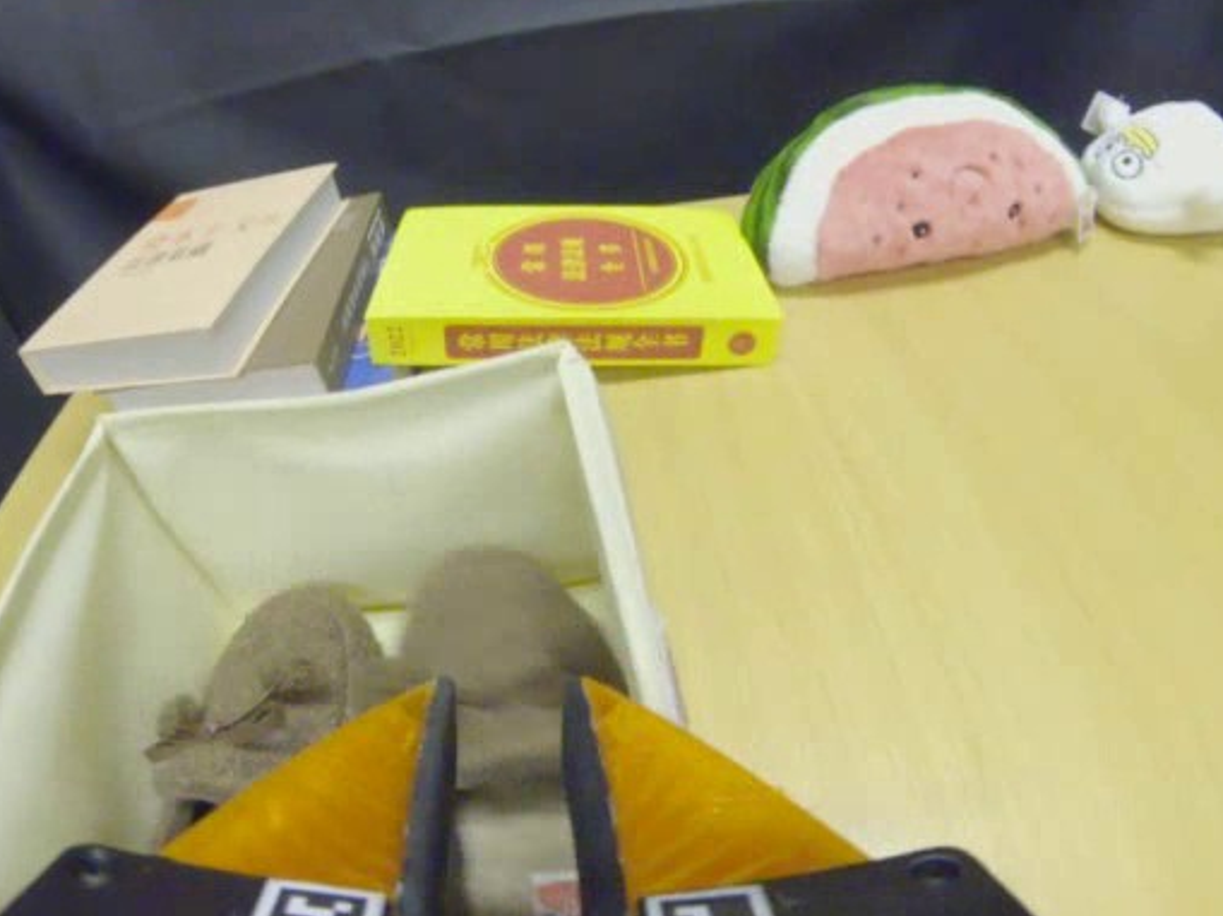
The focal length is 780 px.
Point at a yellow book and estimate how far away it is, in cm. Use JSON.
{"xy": [575, 287], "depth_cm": 49.7}
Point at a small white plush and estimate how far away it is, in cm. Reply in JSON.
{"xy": [1176, 167], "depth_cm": 47.3}
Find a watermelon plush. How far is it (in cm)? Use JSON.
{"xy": [919, 183], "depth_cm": 50.2}
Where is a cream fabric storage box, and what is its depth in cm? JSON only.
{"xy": [66, 628], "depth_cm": 21.6}
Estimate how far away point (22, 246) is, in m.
0.811
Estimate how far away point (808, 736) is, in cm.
25.7
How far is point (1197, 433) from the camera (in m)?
0.351
